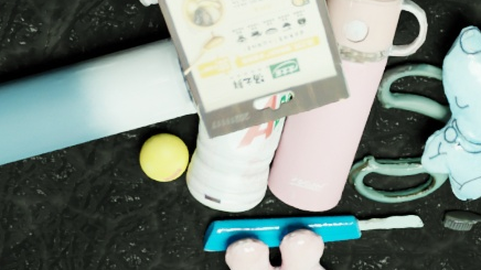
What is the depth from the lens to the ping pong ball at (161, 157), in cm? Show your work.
Edge pixels: (138, 158), (189, 158)
True span parallel to the image plane ≈ 4.3 cm
Apparent span = 189 - 138 = 51 px
Focal length ≈ 1010 px
Depth = focal length × true span / apparent span = 1010 × 4.3 / 51 = 85.2 cm
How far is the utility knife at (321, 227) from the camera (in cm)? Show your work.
Edge pixels: (205, 237), (422, 220)
True span parallel to the image plane ≈ 19.9 cm
Apparent span = √((422 - 205)² + (237 - 220)²) = 218 px
Depth = focal length × true span / apparent span = 1010 × 19.9 / 218 = 92.2 cm
